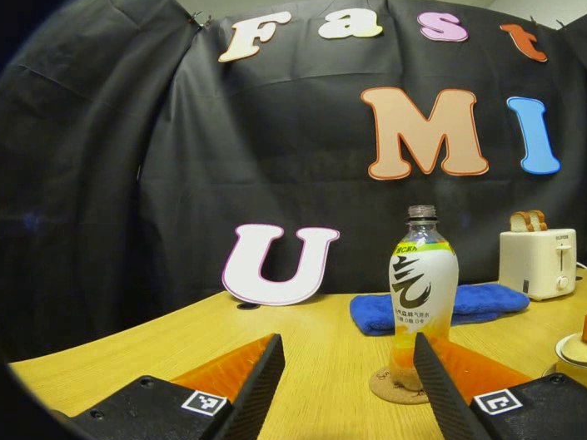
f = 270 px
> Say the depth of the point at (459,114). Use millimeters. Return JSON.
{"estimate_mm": 608}
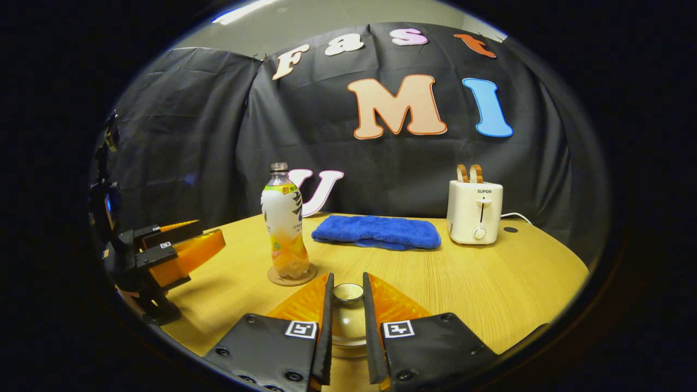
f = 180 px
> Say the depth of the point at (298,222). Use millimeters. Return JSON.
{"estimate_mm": 259}
